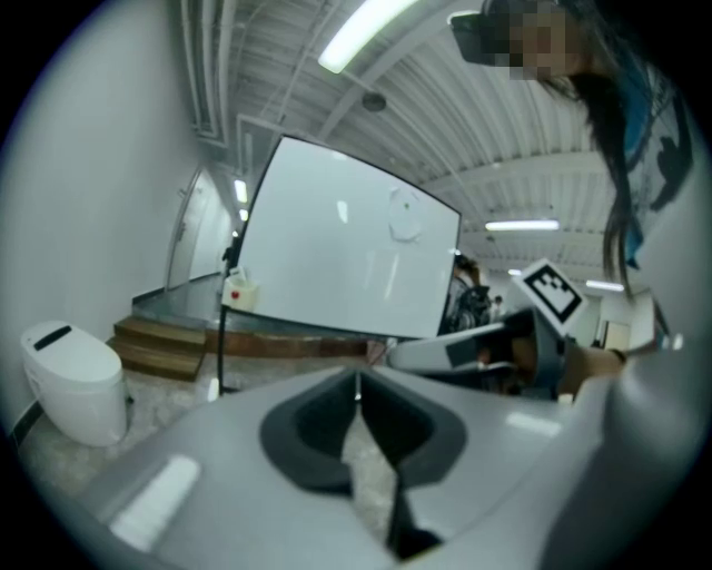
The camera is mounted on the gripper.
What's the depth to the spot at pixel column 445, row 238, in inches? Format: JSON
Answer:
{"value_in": 39.8}
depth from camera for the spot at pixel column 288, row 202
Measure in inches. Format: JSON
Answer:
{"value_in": 27.7}
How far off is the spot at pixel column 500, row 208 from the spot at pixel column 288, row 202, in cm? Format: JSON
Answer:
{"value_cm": 344.9}
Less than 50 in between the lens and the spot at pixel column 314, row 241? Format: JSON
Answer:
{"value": true}
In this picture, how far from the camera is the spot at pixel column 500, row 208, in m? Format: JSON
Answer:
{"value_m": 2.325}
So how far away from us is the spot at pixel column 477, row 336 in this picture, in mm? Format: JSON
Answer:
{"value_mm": 115}
